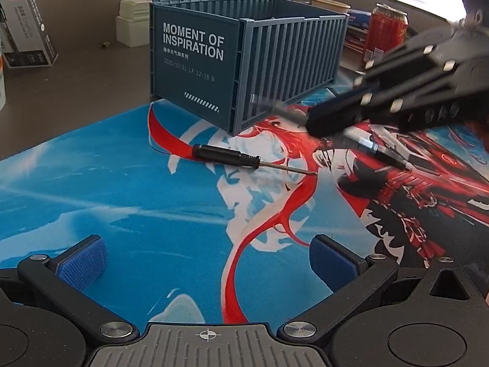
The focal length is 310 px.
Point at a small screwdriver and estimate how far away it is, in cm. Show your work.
Position in the image: (209, 153)
Edges: (192, 150), (316, 173)
Apparent span = √((316 − 192)² + (173 − 150)²) = 126 px
Physical span ≈ 9.5 cm
Distance = focal length × physical span ÷ apparent span = 310 × 9.5 ÷ 126 = 23.4 cm
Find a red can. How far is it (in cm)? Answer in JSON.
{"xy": [388, 25], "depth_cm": 40.7}
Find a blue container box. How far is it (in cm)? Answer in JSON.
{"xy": [225, 42], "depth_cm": 22.4}
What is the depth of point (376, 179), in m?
0.23
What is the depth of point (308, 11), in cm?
36.4
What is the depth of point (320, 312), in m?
0.07
